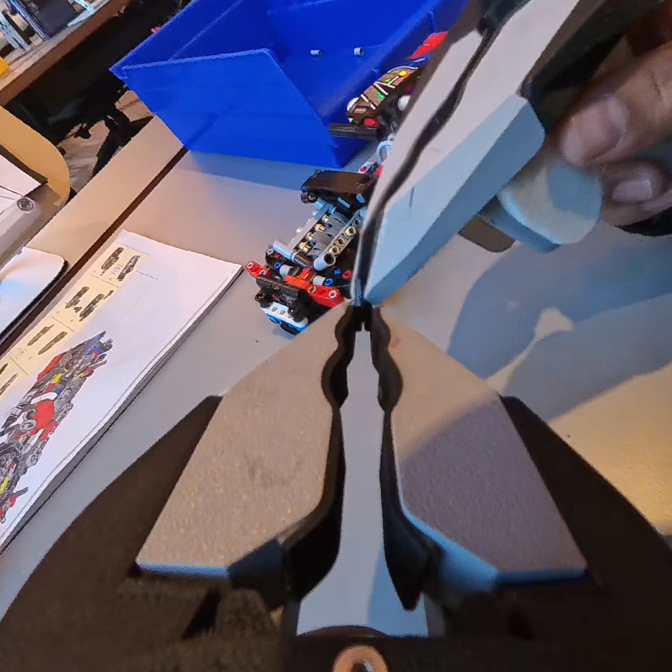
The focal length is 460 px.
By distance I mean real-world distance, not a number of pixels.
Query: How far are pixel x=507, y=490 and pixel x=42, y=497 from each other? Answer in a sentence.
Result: I get 31.7 cm.
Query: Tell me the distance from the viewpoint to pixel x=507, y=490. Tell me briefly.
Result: 7.3 cm.
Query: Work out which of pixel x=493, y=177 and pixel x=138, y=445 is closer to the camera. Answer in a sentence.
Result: Pixel x=493, y=177 is nearer the lens.
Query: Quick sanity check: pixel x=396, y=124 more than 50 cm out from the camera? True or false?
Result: False.
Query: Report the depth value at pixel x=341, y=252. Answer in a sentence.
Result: It's 27.1 cm away.
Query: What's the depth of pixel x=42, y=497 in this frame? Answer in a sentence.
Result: I'd estimate 29.8 cm.
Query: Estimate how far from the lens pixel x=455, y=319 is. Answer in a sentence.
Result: That's 24.3 cm.
